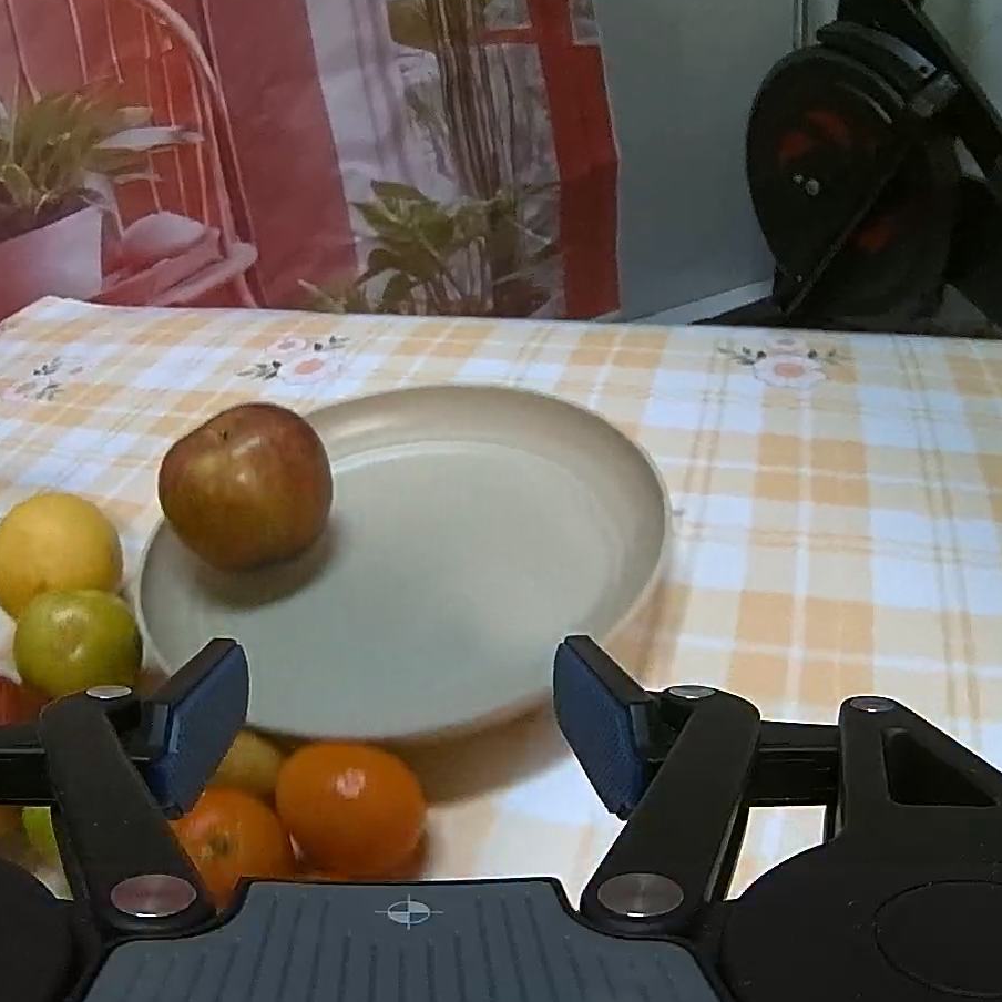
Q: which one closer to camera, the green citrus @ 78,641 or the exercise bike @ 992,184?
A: green citrus
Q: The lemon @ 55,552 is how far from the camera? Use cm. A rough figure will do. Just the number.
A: 29
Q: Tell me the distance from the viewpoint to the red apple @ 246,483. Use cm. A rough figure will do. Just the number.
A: 29
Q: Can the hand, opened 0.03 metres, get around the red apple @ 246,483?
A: no
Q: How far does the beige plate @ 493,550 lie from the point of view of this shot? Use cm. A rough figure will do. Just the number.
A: 31
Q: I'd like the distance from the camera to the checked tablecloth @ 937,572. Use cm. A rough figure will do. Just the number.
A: 26
